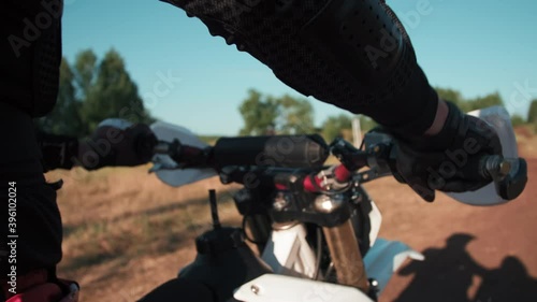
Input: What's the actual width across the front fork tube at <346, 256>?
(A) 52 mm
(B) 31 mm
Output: A
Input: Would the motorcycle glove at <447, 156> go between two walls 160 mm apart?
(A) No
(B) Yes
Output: B
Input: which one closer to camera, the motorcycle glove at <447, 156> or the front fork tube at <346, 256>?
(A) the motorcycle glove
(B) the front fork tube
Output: A
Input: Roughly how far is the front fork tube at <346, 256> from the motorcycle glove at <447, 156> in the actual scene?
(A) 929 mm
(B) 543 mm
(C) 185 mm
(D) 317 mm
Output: D
